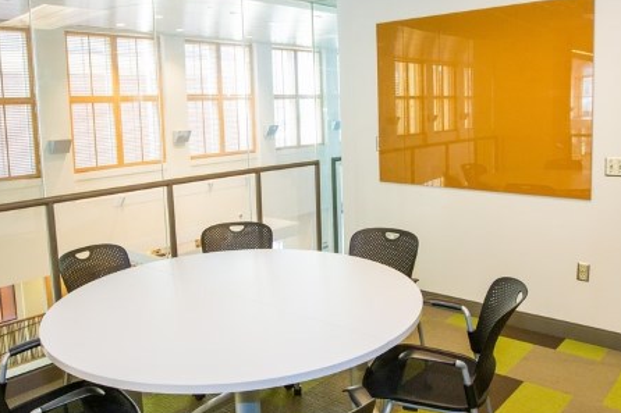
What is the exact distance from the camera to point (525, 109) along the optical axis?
4577 mm

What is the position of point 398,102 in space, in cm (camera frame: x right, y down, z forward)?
(70, -82, 526)

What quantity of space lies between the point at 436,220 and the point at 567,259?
1.06 metres

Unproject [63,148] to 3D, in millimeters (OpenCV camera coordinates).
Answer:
(-1680, -391, 4347)

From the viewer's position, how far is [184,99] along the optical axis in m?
5.13

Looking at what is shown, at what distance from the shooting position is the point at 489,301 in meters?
2.70

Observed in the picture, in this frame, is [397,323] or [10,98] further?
[10,98]

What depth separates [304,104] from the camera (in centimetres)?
602

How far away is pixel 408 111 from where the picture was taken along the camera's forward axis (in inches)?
205

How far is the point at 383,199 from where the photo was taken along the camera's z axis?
217 inches

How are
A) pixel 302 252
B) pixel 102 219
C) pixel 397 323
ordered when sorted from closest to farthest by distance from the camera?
pixel 397 323 → pixel 302 252 → pixel 102 219

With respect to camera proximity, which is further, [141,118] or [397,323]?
[141,118]

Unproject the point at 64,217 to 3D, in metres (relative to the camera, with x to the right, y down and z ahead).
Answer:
(-1.61, 0.08, 4.15)

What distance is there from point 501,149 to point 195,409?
2.83m

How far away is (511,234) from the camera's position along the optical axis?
475 centimetres

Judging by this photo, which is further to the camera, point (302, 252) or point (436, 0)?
point (436, 0)

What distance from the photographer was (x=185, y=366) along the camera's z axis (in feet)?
6.59

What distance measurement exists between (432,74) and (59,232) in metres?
2.97

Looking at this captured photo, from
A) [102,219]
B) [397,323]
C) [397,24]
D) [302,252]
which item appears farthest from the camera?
[397,24]

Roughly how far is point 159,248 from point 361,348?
2980mm

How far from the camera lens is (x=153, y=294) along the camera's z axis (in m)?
2.84

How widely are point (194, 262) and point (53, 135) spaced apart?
1578mm

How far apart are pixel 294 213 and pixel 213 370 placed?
13.0 ft
